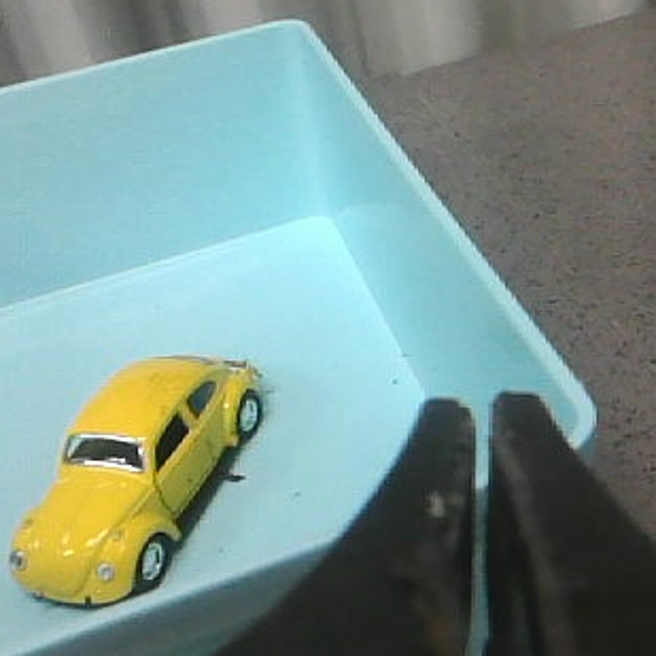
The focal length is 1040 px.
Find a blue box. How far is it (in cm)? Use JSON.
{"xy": [209, 198], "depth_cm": 49.4}
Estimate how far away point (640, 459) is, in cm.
36.2
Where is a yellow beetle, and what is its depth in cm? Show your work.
Position in the image: (147, 438)
Edge pixels: (54, 599), (207, 359)
Apparent span = sqrt((207 - 54)^2 + (599 - 359)^2) = 285 px
Physical span ≈ 9.0 cm
Distance = focal length * physical span / apparent span = 1040 * 9.0 / 285 = 32.8 cm
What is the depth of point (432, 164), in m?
0.563
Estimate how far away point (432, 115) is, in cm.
61.6
